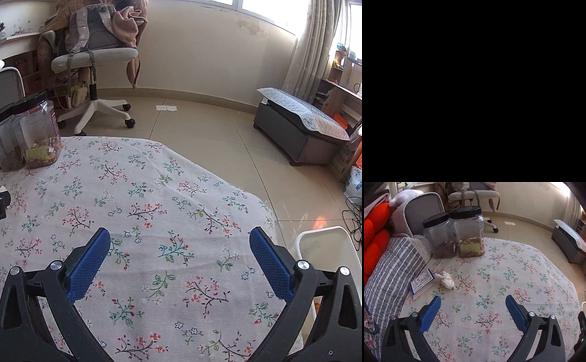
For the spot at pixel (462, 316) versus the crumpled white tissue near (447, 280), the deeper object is the crumpled white tissue near (447, 280).
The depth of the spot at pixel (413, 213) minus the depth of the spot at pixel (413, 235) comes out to -5.1 centimetres.
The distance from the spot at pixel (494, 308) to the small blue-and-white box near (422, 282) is 21.8 centimetres.
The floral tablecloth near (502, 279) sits 23.2 centimetres from the camera.
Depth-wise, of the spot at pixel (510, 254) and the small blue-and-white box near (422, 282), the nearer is the small blue-and-white box near (422, 282).
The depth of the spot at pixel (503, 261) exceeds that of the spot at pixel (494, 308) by 8.0 centimetres.
